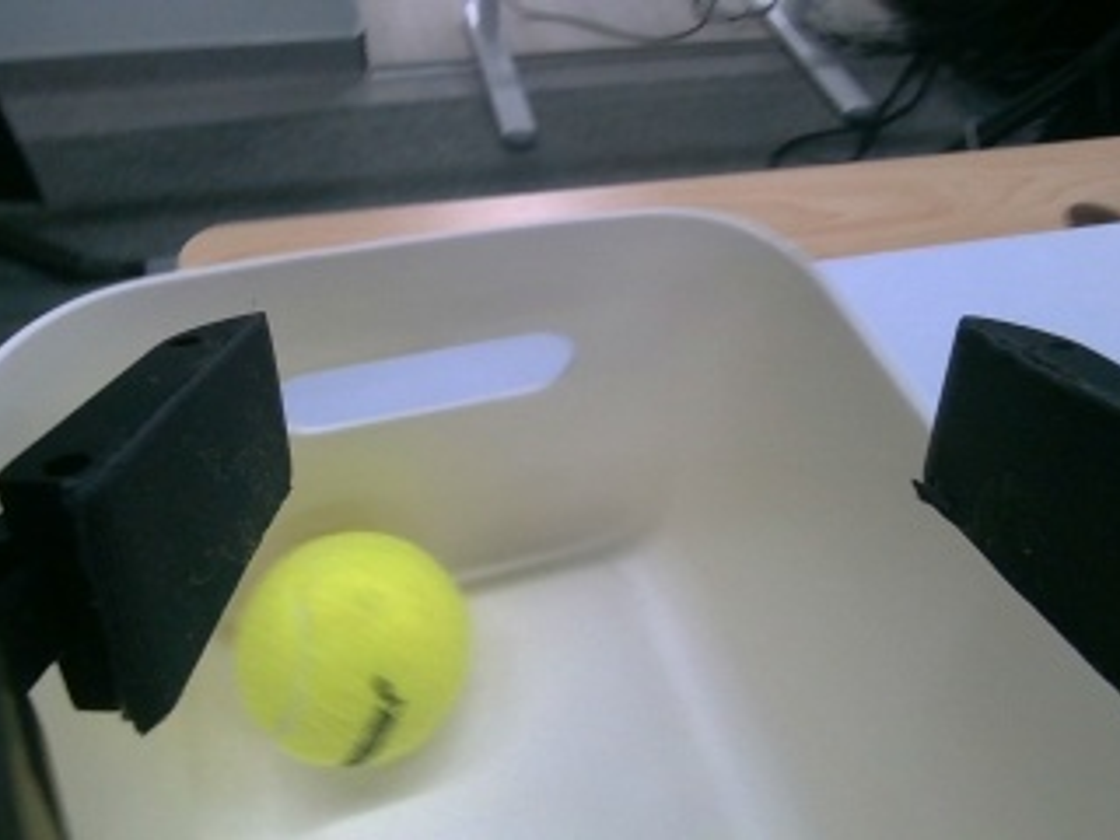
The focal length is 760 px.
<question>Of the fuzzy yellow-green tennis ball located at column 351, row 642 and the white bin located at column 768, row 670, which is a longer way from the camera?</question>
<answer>white bin</answer>
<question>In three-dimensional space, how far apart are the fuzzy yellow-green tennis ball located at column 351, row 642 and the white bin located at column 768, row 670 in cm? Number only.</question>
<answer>12.3</answer>
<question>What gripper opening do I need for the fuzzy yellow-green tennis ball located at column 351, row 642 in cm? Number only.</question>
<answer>6.2</answer>
